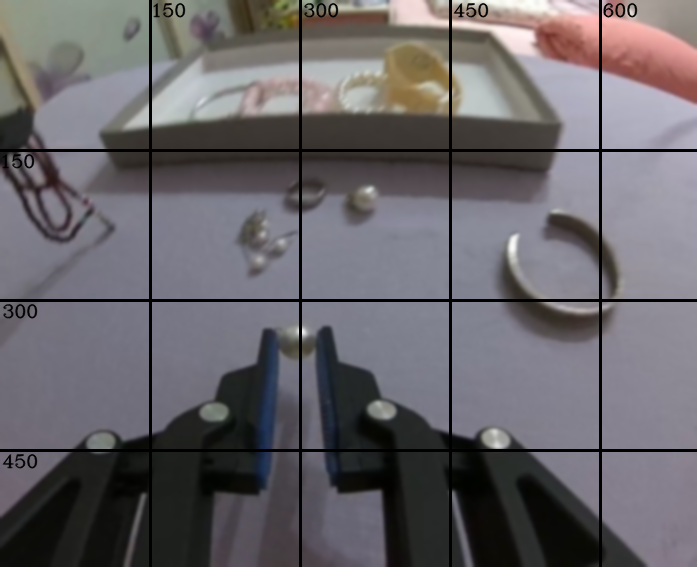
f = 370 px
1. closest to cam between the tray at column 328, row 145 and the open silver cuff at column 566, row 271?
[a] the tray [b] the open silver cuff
b
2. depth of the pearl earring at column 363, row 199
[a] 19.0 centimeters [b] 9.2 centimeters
a
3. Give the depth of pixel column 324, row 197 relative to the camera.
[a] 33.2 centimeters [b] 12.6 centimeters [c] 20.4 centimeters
c
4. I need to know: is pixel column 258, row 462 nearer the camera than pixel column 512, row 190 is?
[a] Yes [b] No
a
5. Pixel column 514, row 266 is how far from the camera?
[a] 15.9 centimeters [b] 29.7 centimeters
a
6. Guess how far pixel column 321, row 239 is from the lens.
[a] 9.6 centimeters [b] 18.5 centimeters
b
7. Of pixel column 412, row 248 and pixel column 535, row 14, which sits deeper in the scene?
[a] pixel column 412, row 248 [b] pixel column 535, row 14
b
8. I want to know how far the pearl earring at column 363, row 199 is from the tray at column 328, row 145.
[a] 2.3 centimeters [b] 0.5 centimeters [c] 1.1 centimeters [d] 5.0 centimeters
d
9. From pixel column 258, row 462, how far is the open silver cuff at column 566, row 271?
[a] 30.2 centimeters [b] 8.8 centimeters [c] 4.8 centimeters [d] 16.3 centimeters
d
